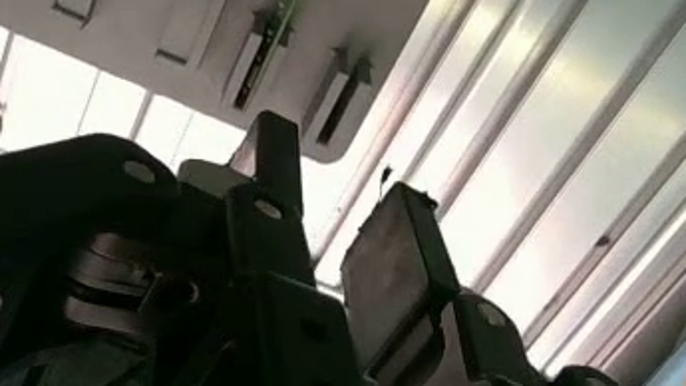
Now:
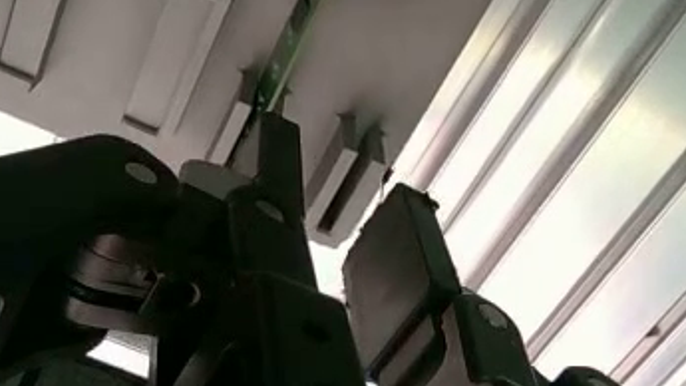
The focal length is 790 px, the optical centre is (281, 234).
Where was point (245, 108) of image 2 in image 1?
[257, 38]
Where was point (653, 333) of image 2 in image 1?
[602, 242]
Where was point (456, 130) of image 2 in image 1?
[431, 62]
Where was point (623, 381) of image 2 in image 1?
[580, 285]
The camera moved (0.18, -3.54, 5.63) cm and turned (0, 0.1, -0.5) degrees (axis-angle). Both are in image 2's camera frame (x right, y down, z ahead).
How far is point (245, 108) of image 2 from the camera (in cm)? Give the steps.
In image 1: (257, 38)
Lens distortion: small
Corrected for the turn = (257, 38) rotated by (0, -0.1, 0.5) degrees = (257, 38)
Parallax in y = 38 - 108 = -70 px
Pixels from centre = 38 - 234 = -196 px
Depth = (focal length · move down - pixels from centre · move ahead) / parallax = (790 · (-3.54) - (-196) · 5.63) / (-70) = (-2796.6 - (-1103.48)) / (-70) = -1693.12 / (-70) = 24.2 cm
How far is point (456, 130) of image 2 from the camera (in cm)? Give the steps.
In image 1: (431, 62)
Lens distortion: small
Corrected for the turn = (431, 62) rotated by (0, -0.1, 0.5) degrees = (431, 63)
Parallax in y = 63 - 130 = -67 px
Pixels from centre = 63 - 234 = -171 px
Depth = (focal length · move down - pixels from centre · move ahead) / parallax = (790 · (-3.54) - (-171) · 5.63) / (-67) = (-2796.6 - (-962.73)) / (-67) = -1833.87 / (-67) = 27.4 cm
